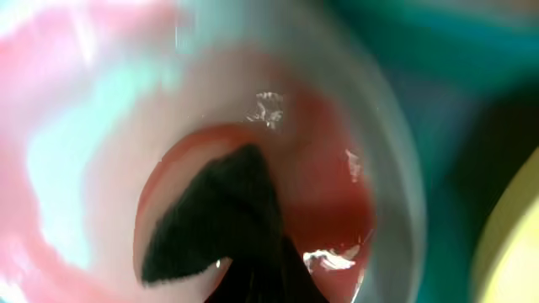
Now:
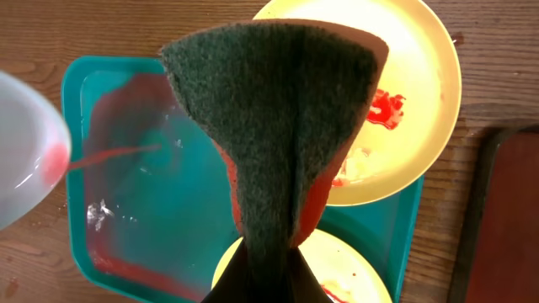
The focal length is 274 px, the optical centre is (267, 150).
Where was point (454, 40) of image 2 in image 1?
out of view
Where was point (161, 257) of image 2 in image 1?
out of view
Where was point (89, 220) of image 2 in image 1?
out of view
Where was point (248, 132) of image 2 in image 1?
moved
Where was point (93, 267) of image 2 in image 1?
out of view
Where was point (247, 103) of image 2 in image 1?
moved
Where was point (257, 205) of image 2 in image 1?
moved
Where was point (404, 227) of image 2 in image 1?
out of view
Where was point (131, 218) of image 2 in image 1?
out of view
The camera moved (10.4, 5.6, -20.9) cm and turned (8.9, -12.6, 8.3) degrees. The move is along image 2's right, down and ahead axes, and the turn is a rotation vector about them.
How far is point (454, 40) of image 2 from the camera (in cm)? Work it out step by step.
In image 1: out of view, so can't triangulate
Estimated depth ~ 22.1 cm
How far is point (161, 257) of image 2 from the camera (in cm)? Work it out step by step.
In image 1: out of view, so can't triangulate
Estimated depth ~ 34.9 cm
